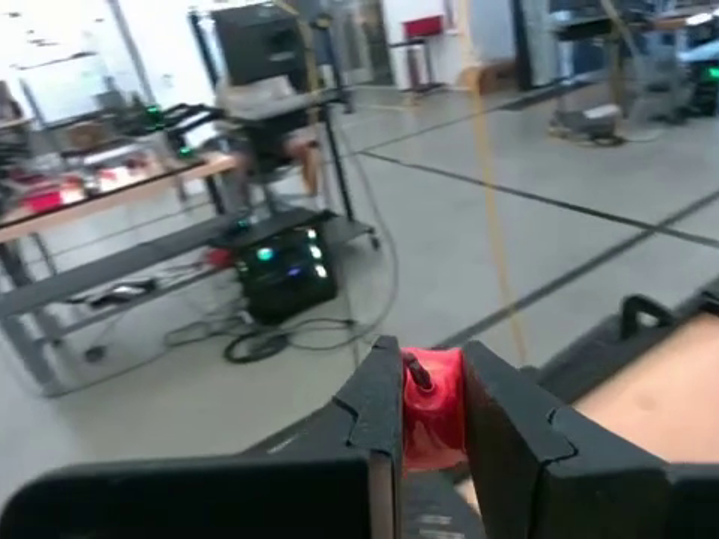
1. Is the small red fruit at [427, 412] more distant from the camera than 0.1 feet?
Yes
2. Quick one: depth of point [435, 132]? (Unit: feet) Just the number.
17.4
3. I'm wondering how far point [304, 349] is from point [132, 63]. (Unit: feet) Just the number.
10.8
